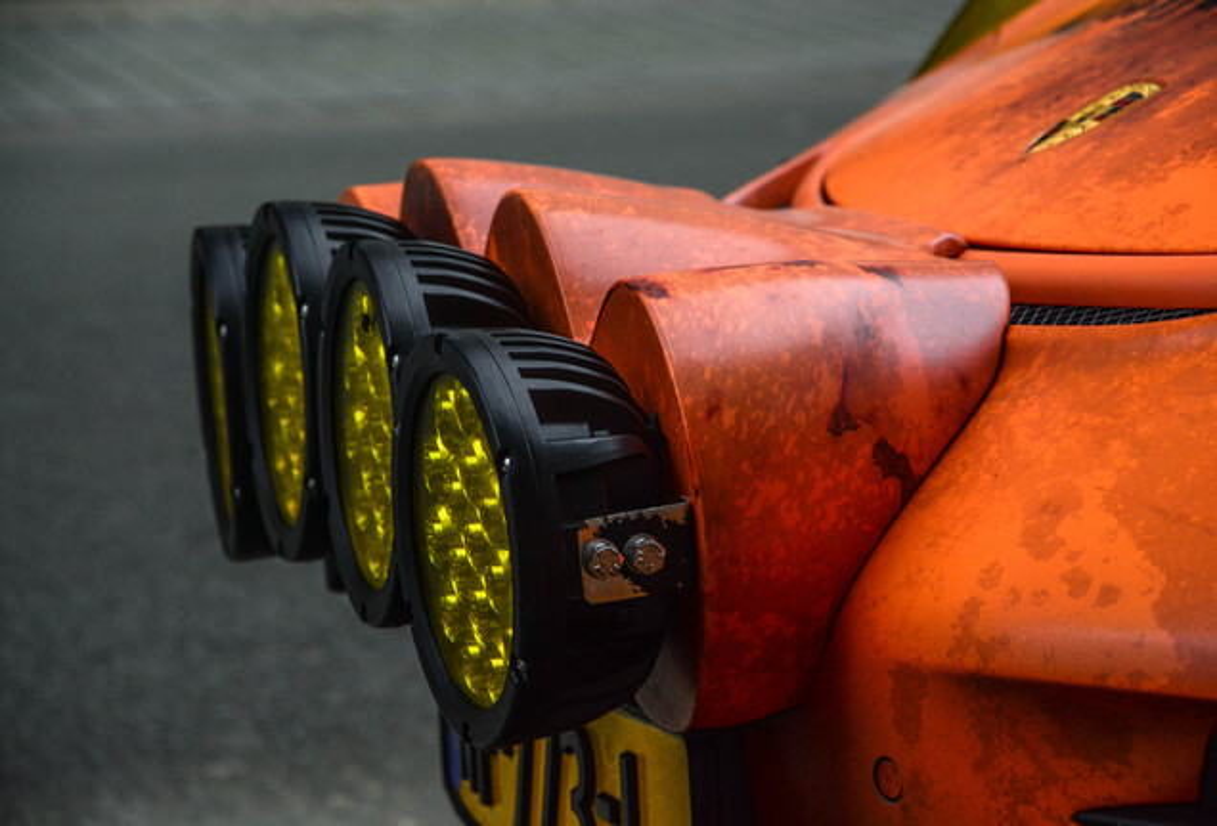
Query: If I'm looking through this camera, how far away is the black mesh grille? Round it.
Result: 1.3 metres
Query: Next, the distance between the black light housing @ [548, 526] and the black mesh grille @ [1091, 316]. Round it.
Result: 0.4 metres
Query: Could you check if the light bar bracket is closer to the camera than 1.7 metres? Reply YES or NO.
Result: YES
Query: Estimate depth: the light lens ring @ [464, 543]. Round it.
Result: 1.2 metres
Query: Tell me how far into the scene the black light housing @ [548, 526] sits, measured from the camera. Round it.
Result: 1.1 metres
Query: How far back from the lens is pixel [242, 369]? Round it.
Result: 1.6 metres
